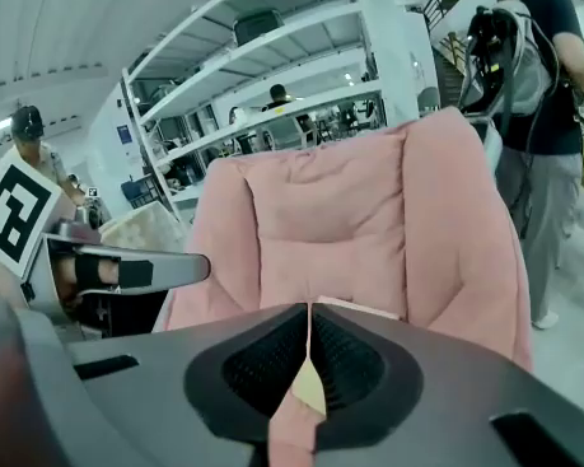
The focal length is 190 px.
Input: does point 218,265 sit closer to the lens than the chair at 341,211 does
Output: no
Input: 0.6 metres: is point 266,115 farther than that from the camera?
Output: yes
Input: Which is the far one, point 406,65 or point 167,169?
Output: point 167,169
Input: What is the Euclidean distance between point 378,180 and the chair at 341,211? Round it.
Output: 0.09 metres
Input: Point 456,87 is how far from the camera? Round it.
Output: 2.37 metres
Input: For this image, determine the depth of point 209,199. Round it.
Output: 0.46 metres
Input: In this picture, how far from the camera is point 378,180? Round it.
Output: 0.33 metres
